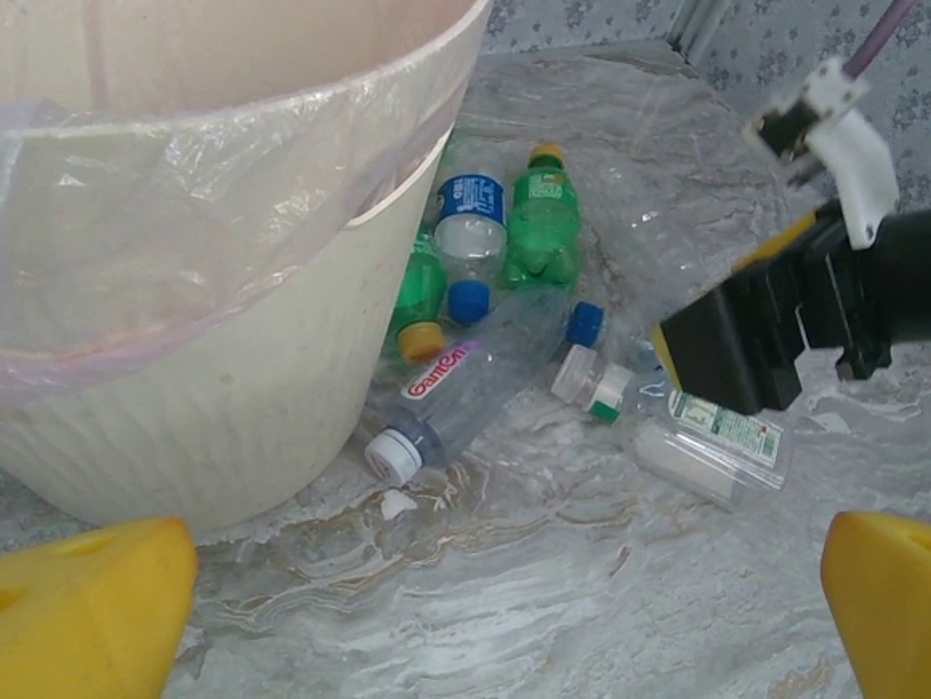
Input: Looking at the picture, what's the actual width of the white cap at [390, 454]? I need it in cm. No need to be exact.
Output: 3 centimetres
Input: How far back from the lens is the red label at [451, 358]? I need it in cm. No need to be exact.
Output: Its depth is about 41 centimetres.
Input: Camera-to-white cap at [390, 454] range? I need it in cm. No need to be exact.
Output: Maybe 37 centimetres.
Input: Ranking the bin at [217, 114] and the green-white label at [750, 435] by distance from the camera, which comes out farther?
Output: The green-white label, I'd say.
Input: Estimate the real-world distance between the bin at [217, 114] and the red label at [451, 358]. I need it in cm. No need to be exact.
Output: approx 29 centimetres
